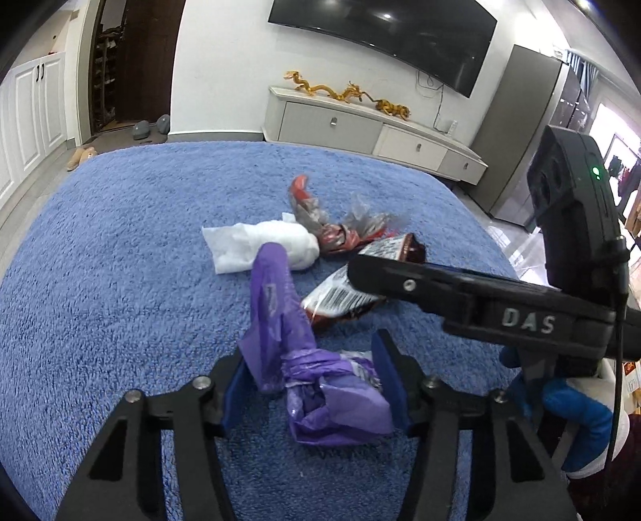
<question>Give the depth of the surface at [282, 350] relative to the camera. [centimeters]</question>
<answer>10.2 cm.</answer>
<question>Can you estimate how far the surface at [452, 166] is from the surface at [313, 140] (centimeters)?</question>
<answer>115.5 cm.</answer>
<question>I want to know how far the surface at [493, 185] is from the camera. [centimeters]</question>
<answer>166.5 cm.</answer>
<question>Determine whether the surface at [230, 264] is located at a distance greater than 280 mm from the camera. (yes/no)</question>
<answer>No.</answer>
